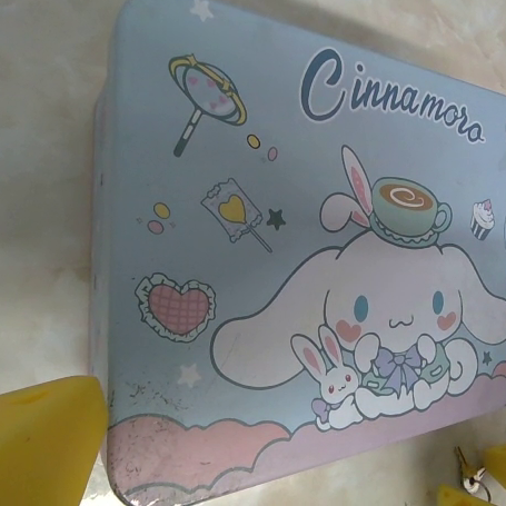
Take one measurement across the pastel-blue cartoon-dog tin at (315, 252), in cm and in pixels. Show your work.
True size ≈ 12.8 cm
Edge pixels: (314, 464), (318, 34)
Apparent size = √((318 − 314)² + (464 − 34)²) = 430 px
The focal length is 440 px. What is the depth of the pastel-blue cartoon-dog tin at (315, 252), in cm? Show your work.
Distance from the camera = focal length × true size ÷ apparent size = 440 × 12.8 ÷ 430 = 13.1 cm
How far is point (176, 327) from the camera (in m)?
0.107
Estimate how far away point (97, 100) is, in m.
0.164
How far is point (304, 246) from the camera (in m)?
0.127
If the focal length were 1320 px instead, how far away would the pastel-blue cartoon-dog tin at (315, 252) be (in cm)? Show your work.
Distance from the camera = focal length × true size ÷ apparent size = 1320 × 12.8 ÷ 430 = 39.3 cm
